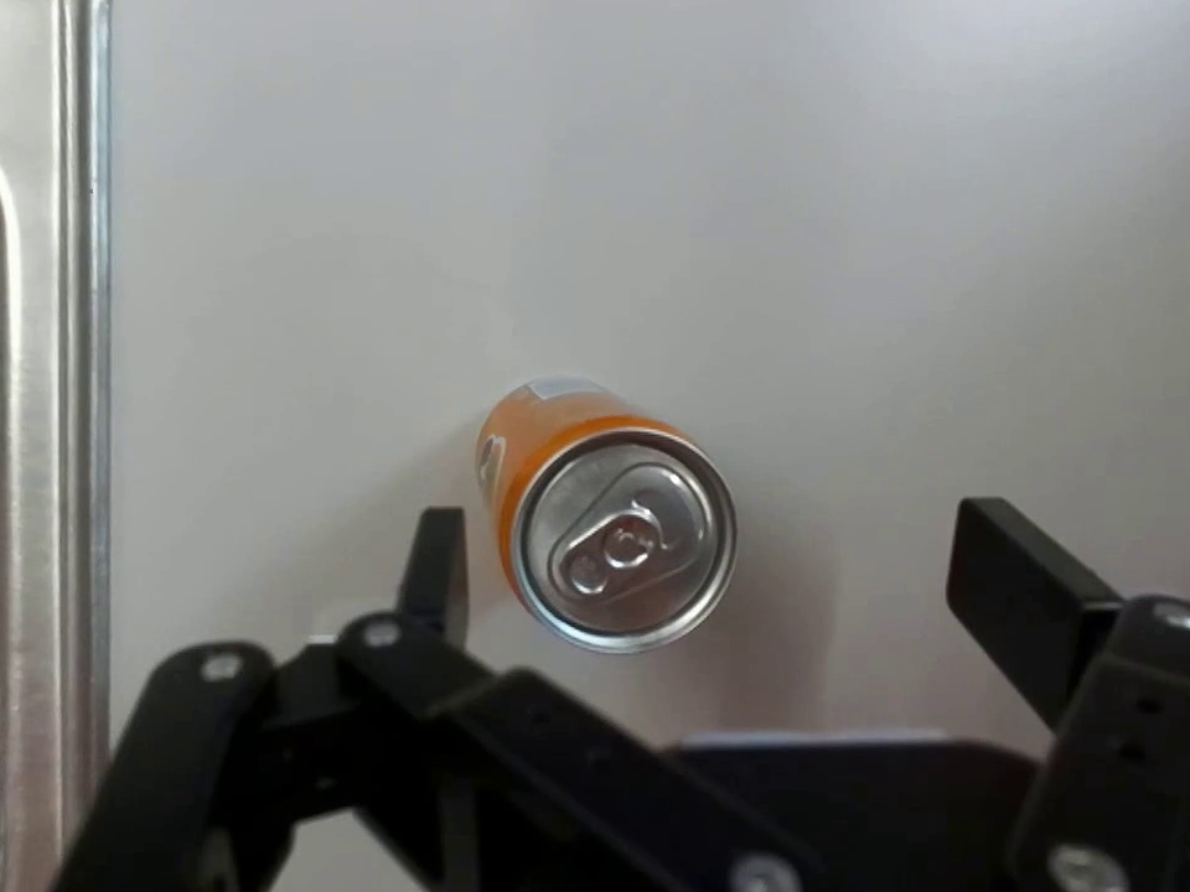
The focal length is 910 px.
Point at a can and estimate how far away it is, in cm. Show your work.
Pixel: (605, 493)
Opposite edges: (498, 540), (721, 478)
Size in the image = √((721 - 498)² + (540 - 478)²) = 231 px
Real size ≈ 5.2 cm
Depth = focal length · real size / size in the image = 910 · 5.2 / 231 = 20.5 cm
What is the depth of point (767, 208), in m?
0.301
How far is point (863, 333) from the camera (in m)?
0.312
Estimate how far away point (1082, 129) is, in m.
0.311
